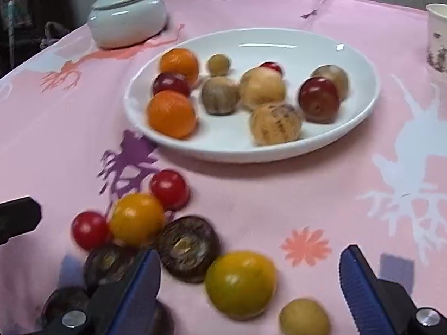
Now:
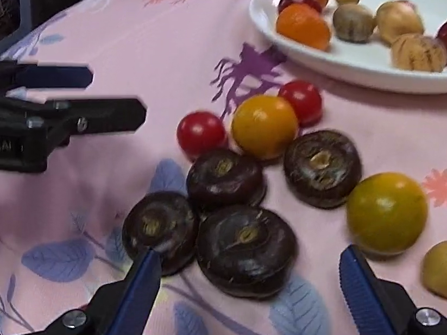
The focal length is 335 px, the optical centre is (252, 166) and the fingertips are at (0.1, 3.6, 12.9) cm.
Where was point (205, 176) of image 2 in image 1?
[95, 271]
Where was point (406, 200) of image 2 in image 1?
[248, 275]
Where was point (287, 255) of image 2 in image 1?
[160, 330]
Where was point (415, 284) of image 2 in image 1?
out of view
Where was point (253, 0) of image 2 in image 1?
[129, 88]
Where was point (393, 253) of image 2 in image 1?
[251, 315]
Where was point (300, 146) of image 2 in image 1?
[166, 234]
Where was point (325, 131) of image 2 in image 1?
[186, 217]
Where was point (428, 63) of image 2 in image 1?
[281, 132]
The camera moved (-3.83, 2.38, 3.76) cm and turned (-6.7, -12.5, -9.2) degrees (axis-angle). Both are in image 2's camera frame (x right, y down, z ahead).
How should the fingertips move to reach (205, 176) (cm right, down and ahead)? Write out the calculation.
Same point in image 1: (95, 271)
Lens distortion: too large to triangulate
Depth ~ 17.3 cm
Right of the camera = (x - centre x) * depth / focal length = (205 - 252) * 17.3 / 335 = -2.4 cm
Down from the camera = (y - centre y) * depth / focal length = (176 - 166) * 17.3 / 335 = 0.5 cm
Offset = (right, down, depth) - fingertips = (-2.4, 0.5, 17.3) - (0.1, 3.6, 12.9) = (-2.5, -3.1, 4.4) cm
Between the fingers? no
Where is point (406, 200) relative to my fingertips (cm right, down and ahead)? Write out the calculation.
Same point in image 1: (248, 275)
Lens distortion: too large to triangulate
Depth ~ 13.2 cm
Right of the camera ~ 6.6 cm
Down from the camera ~ 1.4 cm
Offset = (right, down, depth) - fingertips = (6.6, 1.4, 13.2) - (0.1, 3.6, 12.9) = (6.5, -2.2, 0.3) cm
Between the fingers? no
